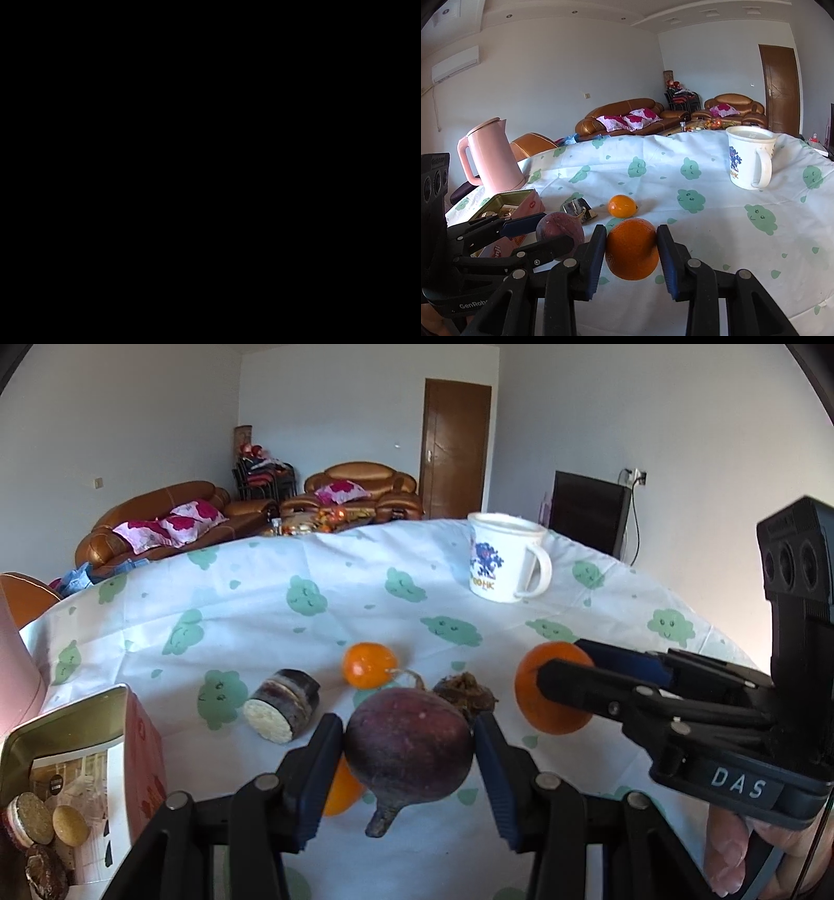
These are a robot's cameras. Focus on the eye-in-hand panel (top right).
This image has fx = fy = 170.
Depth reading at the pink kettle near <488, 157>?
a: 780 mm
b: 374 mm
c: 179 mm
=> b
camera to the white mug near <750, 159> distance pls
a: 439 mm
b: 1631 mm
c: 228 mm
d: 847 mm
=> c
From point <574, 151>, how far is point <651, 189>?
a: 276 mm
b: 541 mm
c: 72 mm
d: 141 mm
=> a
